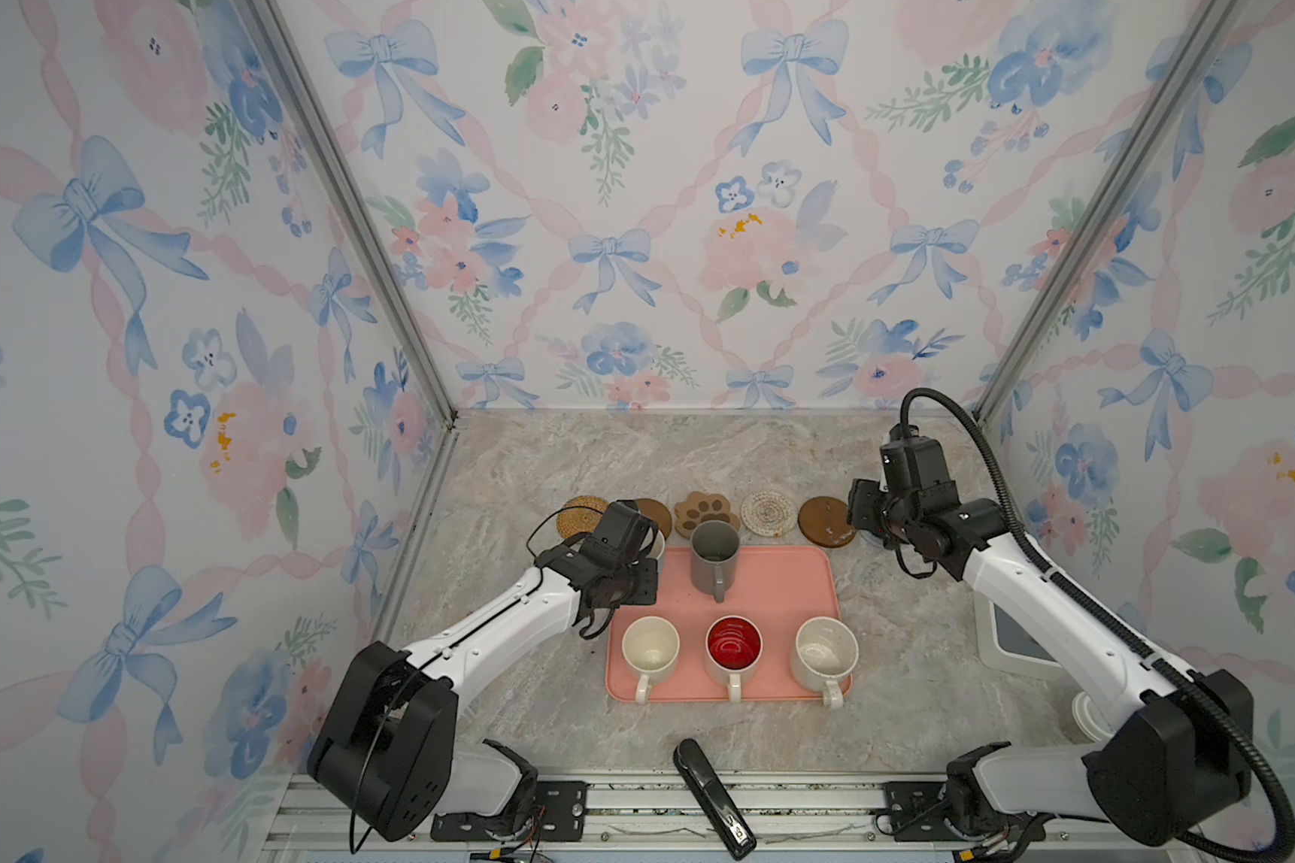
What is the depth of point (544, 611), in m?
0.553
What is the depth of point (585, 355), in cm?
115.2
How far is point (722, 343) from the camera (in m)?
1.133
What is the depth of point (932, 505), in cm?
62.3
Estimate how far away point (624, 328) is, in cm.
110.5
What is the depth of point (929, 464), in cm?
62.4
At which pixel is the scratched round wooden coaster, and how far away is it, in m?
(825, 520), 1.050 m
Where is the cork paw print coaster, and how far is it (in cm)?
(691, 512), 106.3 cm
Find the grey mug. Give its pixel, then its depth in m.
(715, 544), 0.909 m
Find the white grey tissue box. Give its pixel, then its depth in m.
(999, 635), 0.852 m
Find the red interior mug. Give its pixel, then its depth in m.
(735, 643), 0.883 m
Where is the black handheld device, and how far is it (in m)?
(711, 792), 0.730 m
